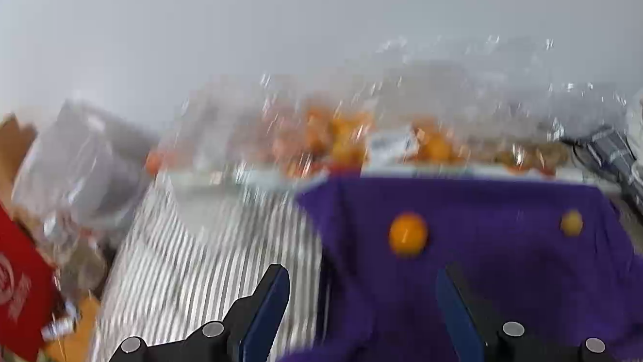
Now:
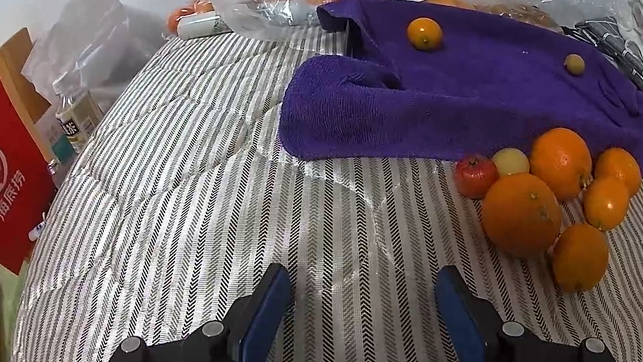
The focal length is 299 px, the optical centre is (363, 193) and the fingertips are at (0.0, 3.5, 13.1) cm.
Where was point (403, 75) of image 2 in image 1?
[379, 315]
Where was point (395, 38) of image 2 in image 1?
[376, 246]
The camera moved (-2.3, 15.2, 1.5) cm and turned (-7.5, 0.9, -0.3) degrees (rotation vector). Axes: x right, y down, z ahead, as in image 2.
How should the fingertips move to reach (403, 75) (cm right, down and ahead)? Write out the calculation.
In image 1: (379, 315)
Lens distortion: small
With the camera's turn undone = (379, 315) rotated by (7.5, -0.9, 0.3) degrees = (373, 271)
Disparity in y = 271 − 75 = 196 px
Pixels from centre = 271 − 193 = 78 px
Depth = (focal length × move down − pixels from centre × move ahead) ÷ disparity = (299 × 15.2 − 78 × 1.5) ÷ 196 = (4544.8 − 117) ÷ 196 = 4427.8 ÷ 196 = 22.6 cm
Right of the camera ≈ 3.2 cm
Down from the camera ≈ -9.6 cm
From the fingertips = (right, down, depth) − fingertips = (3.2, -9.6, 22.6) − (0.0, 3.5, 13.1) = (3.2, -13.1, 9.5) cm
Between the fingers? no
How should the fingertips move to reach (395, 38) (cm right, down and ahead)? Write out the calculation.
In image 1: (376, 246)
Lens distortion: too large to triangulate
Depth ≈ 26.0 cm
Right of the camera ≈ 3.1 cm
Down from the camera ≈ -15.0 cm
From the fingertips = (right, down, depth) − fingertips = (3.1, -15.0, 26.0) − (0.0, 3.5, 13.1) = (3.1, -18.5, 12.9) cm
Between the fingers? no
